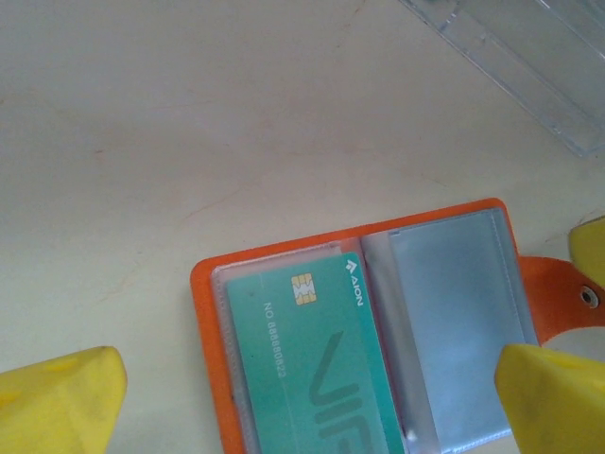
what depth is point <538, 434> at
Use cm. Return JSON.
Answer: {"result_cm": 7.8}
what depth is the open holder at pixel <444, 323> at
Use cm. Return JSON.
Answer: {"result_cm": 15.8}
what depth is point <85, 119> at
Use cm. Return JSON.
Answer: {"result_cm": 15.3}
